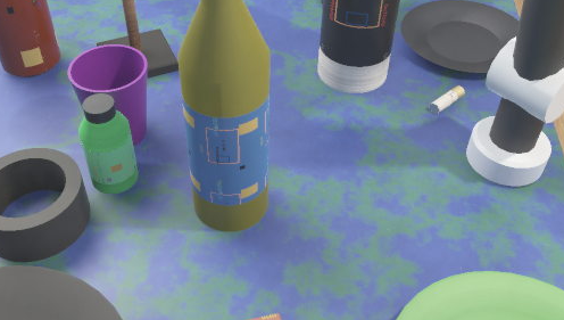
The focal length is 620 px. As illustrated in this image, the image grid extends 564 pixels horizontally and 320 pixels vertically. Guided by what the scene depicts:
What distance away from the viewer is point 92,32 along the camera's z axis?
2.780 feet

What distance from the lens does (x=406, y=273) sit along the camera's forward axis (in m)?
0.587

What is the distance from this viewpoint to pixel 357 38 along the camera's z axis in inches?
27.97

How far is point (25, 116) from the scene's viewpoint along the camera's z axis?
72.3 cm

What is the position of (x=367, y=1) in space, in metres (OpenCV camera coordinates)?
(0.093, -0.172, 0.676)

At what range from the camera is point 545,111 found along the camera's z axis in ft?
1.914

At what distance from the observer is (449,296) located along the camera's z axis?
0.553m

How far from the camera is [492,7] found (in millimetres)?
882

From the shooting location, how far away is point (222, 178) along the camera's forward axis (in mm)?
559

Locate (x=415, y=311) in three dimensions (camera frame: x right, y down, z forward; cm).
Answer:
(11.2, 12.7, 53.8)
